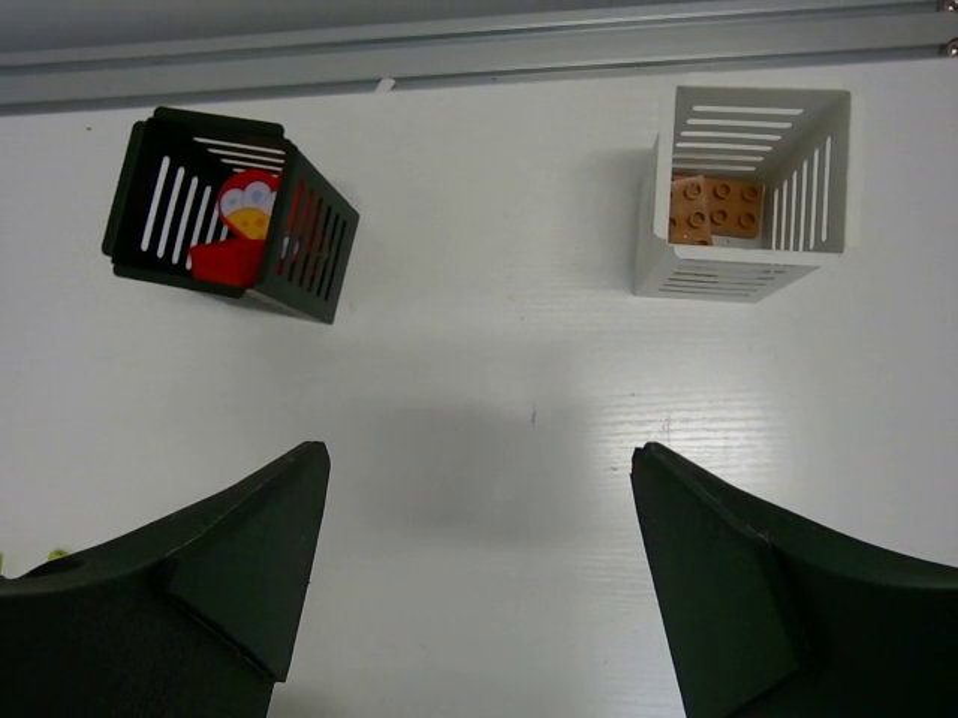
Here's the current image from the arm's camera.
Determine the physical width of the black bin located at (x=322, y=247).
8.4 cm
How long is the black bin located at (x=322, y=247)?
12.8 cm
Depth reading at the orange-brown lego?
34.7 cm
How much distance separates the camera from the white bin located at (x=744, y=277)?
28.8 cm
